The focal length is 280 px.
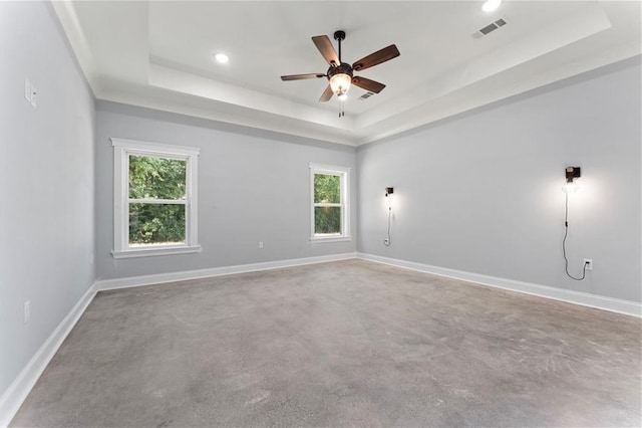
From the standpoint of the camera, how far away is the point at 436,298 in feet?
12.0

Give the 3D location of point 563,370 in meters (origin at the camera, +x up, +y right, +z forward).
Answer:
(-1.13, 1.75, 2.00)

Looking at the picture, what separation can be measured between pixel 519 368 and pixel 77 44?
5.04 metres

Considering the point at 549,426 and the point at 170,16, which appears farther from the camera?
the point at 170,16

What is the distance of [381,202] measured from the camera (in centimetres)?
634

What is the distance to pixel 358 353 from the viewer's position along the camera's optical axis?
2.24m

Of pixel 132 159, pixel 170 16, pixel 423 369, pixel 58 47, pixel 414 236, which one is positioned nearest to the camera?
pixel 423 369

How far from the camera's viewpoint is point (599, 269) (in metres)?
3.32

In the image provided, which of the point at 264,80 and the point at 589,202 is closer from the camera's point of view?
the point at 589,202

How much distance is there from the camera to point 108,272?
419cm

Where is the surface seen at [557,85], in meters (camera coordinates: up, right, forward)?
(1.69, 3.11, 3.65)

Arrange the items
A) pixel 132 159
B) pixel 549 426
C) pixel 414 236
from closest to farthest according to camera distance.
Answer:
pixel 549 426, pixel 132 159, pixel 414 236

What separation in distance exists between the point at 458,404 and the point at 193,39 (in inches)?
174

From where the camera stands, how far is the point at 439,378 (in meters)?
1.90

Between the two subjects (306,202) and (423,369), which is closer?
(423,369)

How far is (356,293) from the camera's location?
3.91 meters

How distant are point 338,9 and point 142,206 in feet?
13.3

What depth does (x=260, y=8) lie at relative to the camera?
9.51 feet

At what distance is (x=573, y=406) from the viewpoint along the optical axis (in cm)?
163

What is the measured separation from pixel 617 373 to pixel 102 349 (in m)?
3.94

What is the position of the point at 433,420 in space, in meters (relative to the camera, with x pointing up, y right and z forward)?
(-1.13, 0.62, 1.52)

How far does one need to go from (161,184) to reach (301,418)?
4399 millimetres

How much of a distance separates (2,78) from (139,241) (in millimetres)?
3374
